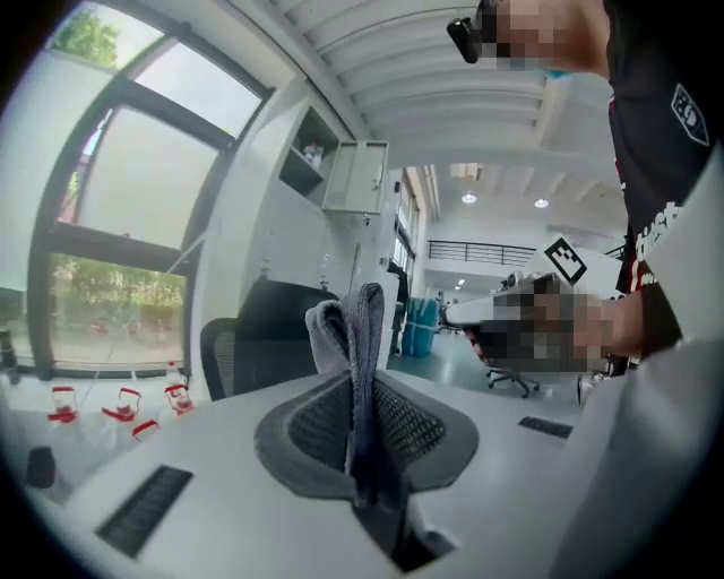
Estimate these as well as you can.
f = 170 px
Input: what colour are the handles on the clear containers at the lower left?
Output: red
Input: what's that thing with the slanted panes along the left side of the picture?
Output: it's a big window with dark frames.
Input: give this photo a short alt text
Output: fisheye view of a gripper in a bright workspace
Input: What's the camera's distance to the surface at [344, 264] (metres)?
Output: The surface at [344, 264] sits about 0.933 m away.
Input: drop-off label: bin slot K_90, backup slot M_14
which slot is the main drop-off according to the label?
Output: the main drop-off is slot K_90.
